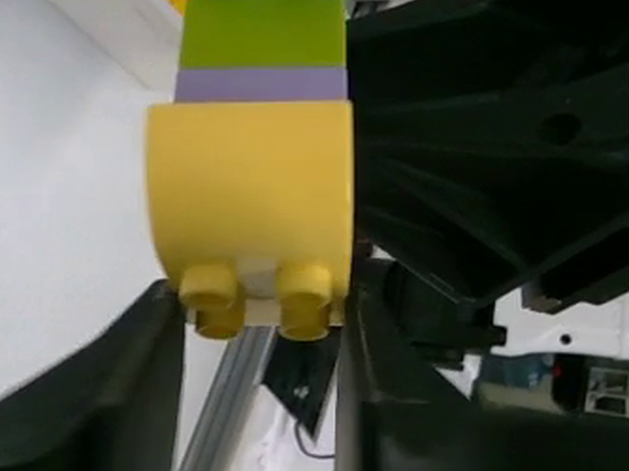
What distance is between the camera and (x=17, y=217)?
12.69 inches

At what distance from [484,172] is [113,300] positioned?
259 millimetres

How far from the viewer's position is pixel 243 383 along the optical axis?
50.4cm

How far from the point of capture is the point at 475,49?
7.37 inches

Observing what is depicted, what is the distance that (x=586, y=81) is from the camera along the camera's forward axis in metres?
0.154

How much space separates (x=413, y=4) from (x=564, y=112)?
53 millimetres

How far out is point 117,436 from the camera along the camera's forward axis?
8.0 centimetres

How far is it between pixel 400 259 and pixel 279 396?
367 mm

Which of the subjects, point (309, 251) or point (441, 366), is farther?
point (441, 366)

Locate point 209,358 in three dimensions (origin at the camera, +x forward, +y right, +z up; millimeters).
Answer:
(473, -67, -79)

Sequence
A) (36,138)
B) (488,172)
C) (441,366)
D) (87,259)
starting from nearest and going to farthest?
(488,172)
(36,138)
(87,259)
(441,366)

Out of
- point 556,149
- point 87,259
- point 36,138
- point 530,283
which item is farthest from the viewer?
point 87,259

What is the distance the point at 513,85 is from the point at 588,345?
33.2 cm

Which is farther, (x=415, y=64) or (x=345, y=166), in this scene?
(x=415, y=64)

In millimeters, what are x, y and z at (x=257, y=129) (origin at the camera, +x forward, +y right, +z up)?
(114, -9, 16)

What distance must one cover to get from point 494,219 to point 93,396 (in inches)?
4.80

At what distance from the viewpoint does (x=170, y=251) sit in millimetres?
119

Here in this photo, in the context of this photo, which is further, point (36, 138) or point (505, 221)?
point (36, 138)

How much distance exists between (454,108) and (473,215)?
0.030 metres

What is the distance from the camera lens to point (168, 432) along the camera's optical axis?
4.40 inches

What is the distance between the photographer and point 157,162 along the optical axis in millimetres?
113

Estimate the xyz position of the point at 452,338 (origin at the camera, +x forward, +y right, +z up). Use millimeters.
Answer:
(510, 93, -69)

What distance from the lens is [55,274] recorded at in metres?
0.345
